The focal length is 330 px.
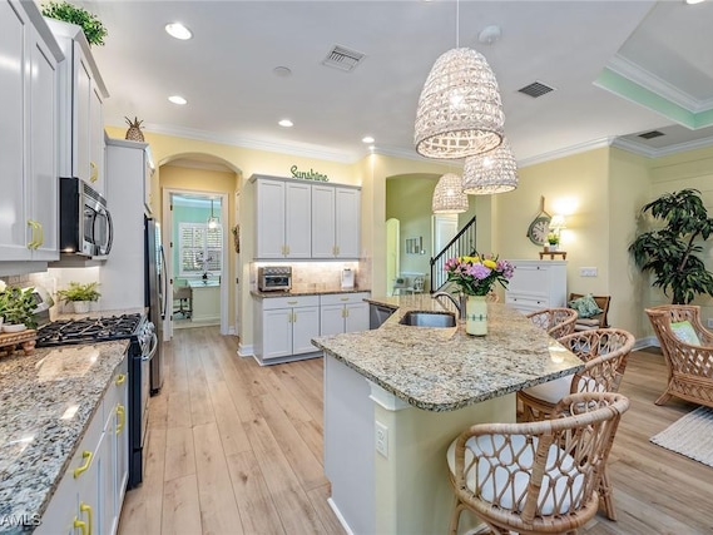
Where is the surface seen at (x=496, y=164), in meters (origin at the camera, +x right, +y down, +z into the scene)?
(1.12, -0.82, 2.67)

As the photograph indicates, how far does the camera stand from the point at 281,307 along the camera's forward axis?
4.43 m

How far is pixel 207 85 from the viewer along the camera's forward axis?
3.27 meters

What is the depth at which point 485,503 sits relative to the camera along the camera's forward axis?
116cm

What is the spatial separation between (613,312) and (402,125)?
3961 millimetres

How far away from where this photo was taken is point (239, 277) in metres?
5.11

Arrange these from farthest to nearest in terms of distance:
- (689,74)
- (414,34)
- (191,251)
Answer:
(191,251) → (689,74) → (414,34)

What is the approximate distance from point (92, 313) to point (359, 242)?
348cm

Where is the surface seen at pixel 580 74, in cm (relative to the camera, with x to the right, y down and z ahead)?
(206, -178, 308)

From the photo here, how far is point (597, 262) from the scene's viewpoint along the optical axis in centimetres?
476

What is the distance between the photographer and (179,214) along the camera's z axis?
8.70 metres

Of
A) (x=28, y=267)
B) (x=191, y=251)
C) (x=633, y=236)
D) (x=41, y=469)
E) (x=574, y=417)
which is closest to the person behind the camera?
(x=41, y=469)

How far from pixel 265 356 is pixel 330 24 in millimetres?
3602

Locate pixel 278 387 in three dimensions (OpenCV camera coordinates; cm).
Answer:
(-84, 130, 362)

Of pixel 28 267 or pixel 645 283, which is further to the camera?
pixel 645 283

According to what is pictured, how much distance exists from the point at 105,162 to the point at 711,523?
4.66 meters

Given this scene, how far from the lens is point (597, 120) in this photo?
13.3 feet

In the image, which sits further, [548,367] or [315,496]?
[315,496]

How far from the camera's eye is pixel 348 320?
4.87 metres

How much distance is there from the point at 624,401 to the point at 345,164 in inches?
195

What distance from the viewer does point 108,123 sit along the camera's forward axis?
3.98 m

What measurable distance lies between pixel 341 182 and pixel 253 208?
150 cm

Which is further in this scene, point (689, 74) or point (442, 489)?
point (689, 74)
